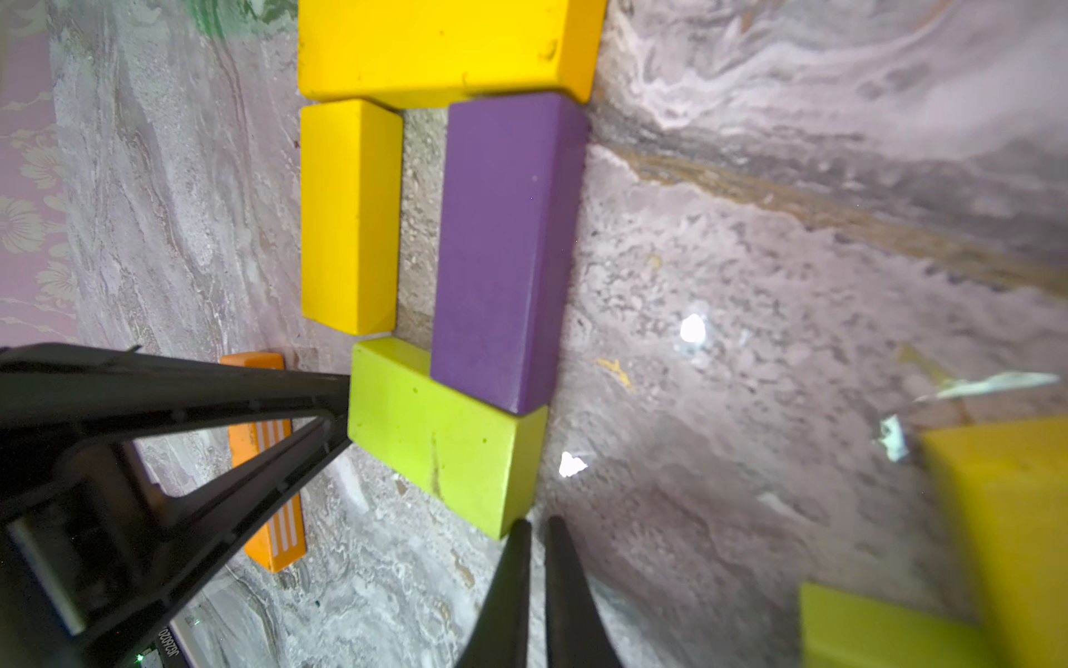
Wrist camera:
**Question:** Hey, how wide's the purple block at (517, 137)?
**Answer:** Roughly 3.1 centimetres.

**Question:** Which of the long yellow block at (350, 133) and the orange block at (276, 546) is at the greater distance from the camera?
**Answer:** The orange block.

